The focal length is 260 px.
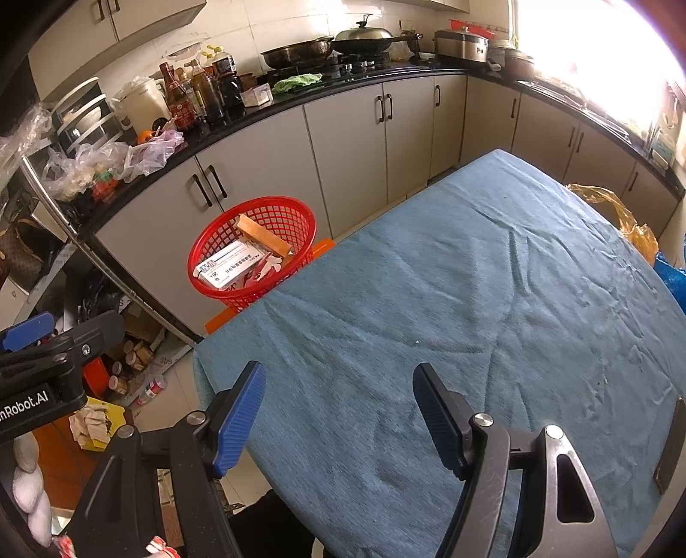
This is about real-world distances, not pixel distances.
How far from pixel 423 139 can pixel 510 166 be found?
0.971 meters

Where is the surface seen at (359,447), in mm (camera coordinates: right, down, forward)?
(18, 133, 208)

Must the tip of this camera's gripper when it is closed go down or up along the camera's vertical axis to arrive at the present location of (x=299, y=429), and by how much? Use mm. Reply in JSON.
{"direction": "down", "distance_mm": 87}

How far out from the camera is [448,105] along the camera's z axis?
1102mm

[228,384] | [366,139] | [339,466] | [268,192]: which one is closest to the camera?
[339,466]

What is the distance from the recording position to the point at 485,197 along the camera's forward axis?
364 millimetres

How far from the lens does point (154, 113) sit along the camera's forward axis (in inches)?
22.57

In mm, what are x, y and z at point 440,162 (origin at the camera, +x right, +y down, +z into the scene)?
(643, -849, 1424)

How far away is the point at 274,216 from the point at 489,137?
5.096 feet

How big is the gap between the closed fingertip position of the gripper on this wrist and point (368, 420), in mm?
121

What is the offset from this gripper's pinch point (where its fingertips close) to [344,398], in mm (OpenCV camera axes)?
(4, 59, 105)

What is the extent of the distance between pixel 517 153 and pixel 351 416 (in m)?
1.689

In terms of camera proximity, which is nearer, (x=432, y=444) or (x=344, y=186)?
(x=432, y=444)

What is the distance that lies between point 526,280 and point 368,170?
3.339 feet

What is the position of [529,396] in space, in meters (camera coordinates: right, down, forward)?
(0.195, 0.102, 0.203)

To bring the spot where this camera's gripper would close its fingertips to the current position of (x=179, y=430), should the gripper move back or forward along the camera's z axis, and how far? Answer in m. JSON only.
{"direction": "back", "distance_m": 0.065}

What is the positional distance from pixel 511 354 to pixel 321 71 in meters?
1.159

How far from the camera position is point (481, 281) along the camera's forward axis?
0.283 metres

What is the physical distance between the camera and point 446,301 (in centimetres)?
27.6

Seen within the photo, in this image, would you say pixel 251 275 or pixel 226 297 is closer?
pixel 226 297

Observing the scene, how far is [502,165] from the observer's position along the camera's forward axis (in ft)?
1.371

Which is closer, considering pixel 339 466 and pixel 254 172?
pixel 339 466

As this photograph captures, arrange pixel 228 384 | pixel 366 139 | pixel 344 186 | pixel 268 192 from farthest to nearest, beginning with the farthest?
pixel 344 186 > pixel 366 139 > pixel 268 192 > pixel 228 384

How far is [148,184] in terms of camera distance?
0.552 m

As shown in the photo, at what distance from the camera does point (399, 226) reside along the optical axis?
0.342 m

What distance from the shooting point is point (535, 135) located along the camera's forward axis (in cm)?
94.2

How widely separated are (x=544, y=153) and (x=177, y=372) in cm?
224.9
